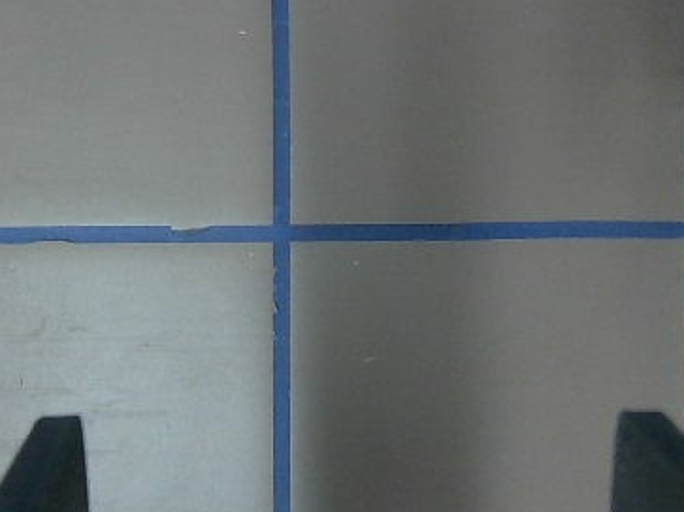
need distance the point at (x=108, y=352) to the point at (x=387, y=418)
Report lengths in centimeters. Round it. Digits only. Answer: 17
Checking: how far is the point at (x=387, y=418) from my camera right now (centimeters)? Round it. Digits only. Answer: 52
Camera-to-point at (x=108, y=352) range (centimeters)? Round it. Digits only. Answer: 50
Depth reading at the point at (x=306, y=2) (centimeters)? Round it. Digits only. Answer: 50
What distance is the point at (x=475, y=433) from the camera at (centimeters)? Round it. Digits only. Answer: 52
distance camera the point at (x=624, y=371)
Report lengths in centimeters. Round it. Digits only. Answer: 53
